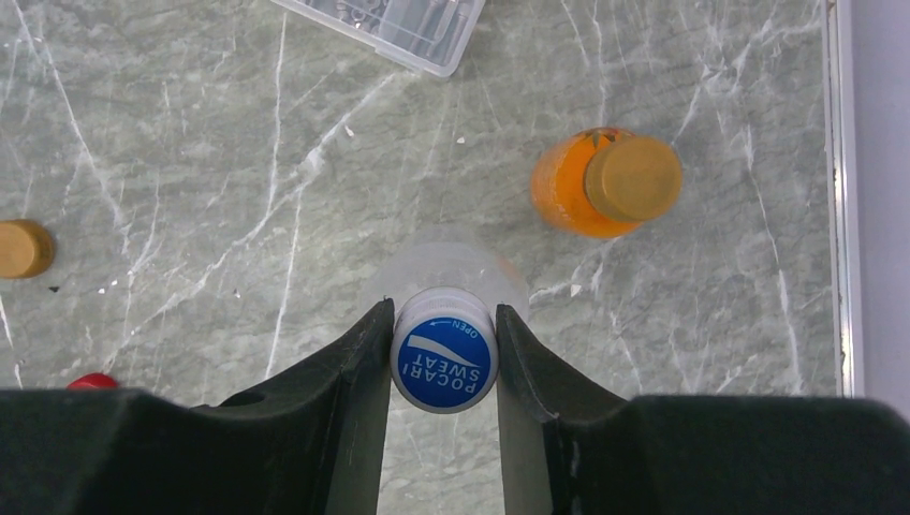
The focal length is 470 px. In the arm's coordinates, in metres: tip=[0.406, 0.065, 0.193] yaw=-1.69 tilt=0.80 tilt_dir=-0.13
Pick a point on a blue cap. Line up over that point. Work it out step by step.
Blue cap: at (443, 342)
Spot straight below the gripper: (445, 313)
Gap right in the image ≈ 0.000 m
Gap up in the image ≈ -0.001 m
Image right, in the arm's axes = (cos(yaw), sin(yaw)) = (cos(-1.69), sin(-1.69)) = (-0.119, -0.993)
Image up, in the arm's axes = (-sin(yaw), cos(yaw)) = (0.993, -0.119)
Move = gap right × image right + gap up × image up = 0.000 × (-0.119, -0.993) + (-0.001) × (0.993, -0.119) = (-0.001, 0.000) m
Goal = tip + move = (0.406, 0.065) + (-0.001, 0.000) = (0.405, 0.065) m
Distance to move = √((-0.001)² + 0.000²) = 0.001 m
Lined up already (within 0.02 m)? 0.001 < 0.02, so yes
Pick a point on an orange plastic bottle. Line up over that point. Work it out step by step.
Orange plastic bottle: at (607, 176)
Spot straight below the gripper: (445, 313)
Gap right in the image ≈ 0.073 m
Gap up in the image ≈ 0.050 m
Image right, in the arm's axes = (cos(yaw), sin(yaw)) = (cos(-1.69), sin(-1.69)) = (-0.119, -0.993)
Image up, in the arm's axes = (-sin(yaw), cos(yaw)) = (0.993, -0.119)
Move = gap right × image right + gap up × image up = 0.073 × (-0.119, -0.993) + 0.050 × (0.993, -0.119) = (0.041, -0.078) m
Goal = tip + move = (0.406, 0.065) + (0.041, -0.078) = (0.447, -0.013) m
Distance to move = √(0.041² + (-0.078)²) = 0.088 m
Lined up already (within 0.02 m)? 0.088 ≥ 0.02, so no
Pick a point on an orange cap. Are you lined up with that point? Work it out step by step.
Orange cap: at (27, 244)
Spot straight below the gripper: (445, 313)
Gap right in the image ≈ -0.284 m
Gap up in the image ≈ 0.015 m
Image right, in the arm's axes = (cos(yaw), sin(yaw)) = (cos(-1.69), sin(-1.69)) = (-0.119, -0.993)
Image up, in the arm's axes = (-sin(yaw), cos(yaw)) = (0.993, -0.119)
Move = gap right × image right + gap up × image up = -0.284 × (-0.119, -0.993) + 0.015 × (0.993, -0.119) = (0.049, 0.280) m
Goal = tip + move = (0.406, 0.065) + (0.049, 0.280) = (0.455, 0.345) m
Distance to move = √(0.049² + 0.280²) = 0.284 m
Lined up (within 0.02 m)? 0.284 ≥ 0.02, so no
